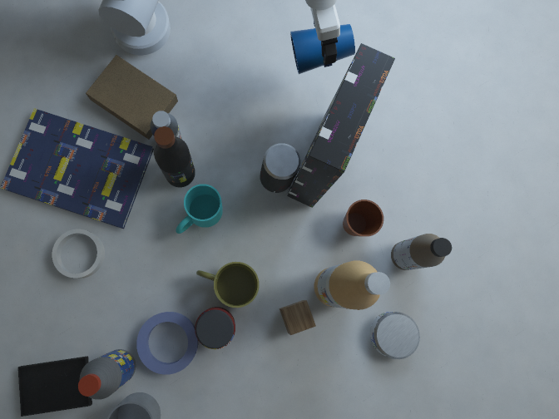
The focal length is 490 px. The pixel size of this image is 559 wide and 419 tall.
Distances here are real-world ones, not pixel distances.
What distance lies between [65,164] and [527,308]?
939 millimetres

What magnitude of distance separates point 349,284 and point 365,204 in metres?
0.237

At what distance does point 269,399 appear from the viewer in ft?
2.992

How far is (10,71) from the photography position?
972 millimetres

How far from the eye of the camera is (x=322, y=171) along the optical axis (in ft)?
2.424

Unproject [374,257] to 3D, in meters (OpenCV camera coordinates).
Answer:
(0.185, 0.093, 0.976)

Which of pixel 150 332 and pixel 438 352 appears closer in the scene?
pixel 150 332

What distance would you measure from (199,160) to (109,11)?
0.317 m

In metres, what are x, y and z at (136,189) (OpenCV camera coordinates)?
(-0.277, -0.040, 0.940)

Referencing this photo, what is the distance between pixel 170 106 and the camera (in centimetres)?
97.4

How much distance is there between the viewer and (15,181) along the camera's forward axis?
920 millimetres

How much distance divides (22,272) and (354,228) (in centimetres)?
64.6

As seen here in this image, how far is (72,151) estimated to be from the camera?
0.940 metres

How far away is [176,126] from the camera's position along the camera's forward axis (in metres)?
0.898

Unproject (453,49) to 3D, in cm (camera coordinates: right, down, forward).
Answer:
(36.6, -33.8, 106.8)

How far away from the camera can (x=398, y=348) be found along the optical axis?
3.003 feet

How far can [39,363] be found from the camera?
872 millimetres

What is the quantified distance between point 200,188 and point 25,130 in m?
0.375

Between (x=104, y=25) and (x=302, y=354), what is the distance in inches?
30.61
